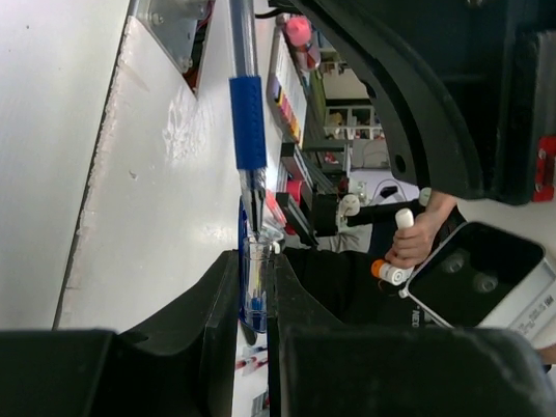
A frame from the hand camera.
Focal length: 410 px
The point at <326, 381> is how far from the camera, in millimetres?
Close to 31 mm.
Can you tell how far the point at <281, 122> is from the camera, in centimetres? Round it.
Roughly 80 cm from the viewpoint.
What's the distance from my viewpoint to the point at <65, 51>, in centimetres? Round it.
The depth is 26 cm.
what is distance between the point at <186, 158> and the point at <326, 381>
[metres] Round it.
Estimated: 0.41 m.
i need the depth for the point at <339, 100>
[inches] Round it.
About 181 in from the camera.
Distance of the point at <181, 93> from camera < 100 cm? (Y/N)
Y
